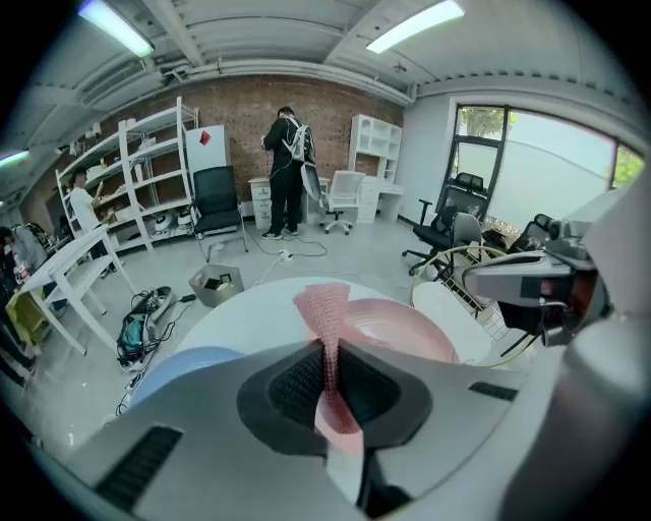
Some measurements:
camera range to the plate at column 398, row 331: 0.26 meters
the spot at pixel column 260, row 190 camera depth: 1.90 meters
the spot at pixel column 335, row 196 observed depth: 1.88 meters
the spot at pixel column 244, row 315 distance from viewpoint: 0.28 meters
the spot at pixel column 457, row 181 to the plate at column 398, row 331 dist: 2.01 meters
